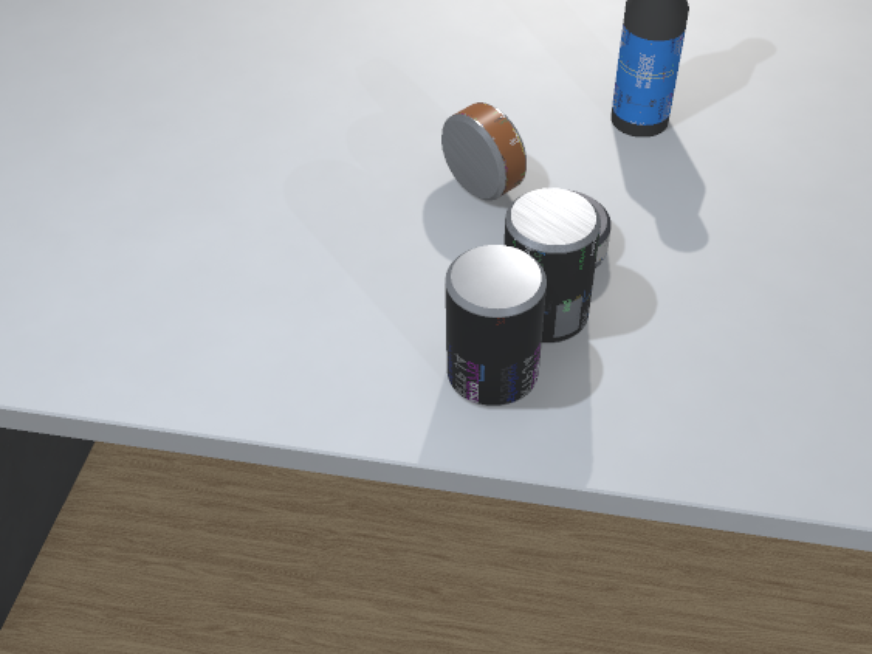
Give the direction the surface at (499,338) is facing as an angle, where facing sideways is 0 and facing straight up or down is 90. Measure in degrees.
Roughly 0 degrees.

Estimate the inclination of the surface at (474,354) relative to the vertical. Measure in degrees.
Roughly 0 degrees.

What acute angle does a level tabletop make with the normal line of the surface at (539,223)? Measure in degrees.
Roughly 90 degrees.

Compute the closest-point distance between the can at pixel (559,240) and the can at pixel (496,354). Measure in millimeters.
Roughly 6 mm.

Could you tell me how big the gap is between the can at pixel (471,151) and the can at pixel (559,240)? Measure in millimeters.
Roughly 91 mm.

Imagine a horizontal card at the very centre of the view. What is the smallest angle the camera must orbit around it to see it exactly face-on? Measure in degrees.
Roughly 43 degrees.

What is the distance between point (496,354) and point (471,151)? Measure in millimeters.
Roughly 254 mm.

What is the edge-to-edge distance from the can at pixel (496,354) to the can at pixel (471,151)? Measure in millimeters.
Roughly 153 mm.

